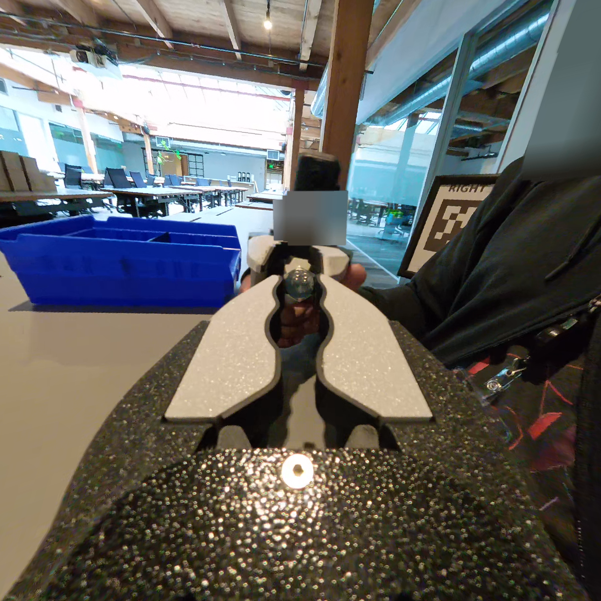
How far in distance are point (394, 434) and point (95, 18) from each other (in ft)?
23.20

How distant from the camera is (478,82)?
124.89 inches

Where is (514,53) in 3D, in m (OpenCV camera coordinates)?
(2.008, -2.316, 2.363)

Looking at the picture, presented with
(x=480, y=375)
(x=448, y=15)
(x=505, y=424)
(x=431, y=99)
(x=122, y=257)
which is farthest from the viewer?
(x=431, y=99)

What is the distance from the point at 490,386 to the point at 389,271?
12.150 ft

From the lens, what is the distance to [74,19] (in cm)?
414.7

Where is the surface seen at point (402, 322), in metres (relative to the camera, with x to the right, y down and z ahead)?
(0.151, 0.033, 0.373)

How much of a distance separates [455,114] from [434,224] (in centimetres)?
284.1

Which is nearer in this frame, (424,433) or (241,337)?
(424,433)

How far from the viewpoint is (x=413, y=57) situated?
3142 mm

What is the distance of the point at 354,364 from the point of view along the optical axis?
79mm

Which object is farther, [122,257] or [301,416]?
[122,257]

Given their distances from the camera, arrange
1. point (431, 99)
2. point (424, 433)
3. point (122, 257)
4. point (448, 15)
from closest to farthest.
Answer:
point (424, 433)
point (122, 257)
point (448, 15)
point (431, 99)

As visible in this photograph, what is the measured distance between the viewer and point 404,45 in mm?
3365

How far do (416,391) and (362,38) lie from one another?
6.445 feet

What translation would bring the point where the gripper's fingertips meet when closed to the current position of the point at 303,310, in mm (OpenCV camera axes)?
(3, 20, 107)

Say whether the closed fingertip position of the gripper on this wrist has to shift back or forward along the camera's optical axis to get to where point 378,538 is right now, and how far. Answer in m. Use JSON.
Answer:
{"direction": "back", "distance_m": 0.102}

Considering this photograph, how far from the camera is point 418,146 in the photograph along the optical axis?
3873 millimetres

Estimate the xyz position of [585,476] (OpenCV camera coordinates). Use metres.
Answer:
(0.176, 0.108, 0.155)

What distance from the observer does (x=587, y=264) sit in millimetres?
201

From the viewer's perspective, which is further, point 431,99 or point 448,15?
point 431,99

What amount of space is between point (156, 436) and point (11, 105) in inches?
328.41

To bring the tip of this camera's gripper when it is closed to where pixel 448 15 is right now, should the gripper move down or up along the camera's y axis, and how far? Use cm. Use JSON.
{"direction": "up", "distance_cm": 284.5}

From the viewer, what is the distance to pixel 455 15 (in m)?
2.44

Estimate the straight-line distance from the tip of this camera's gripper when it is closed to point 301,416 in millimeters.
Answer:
142

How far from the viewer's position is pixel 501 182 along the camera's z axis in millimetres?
309

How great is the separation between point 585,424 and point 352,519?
0.712 feet
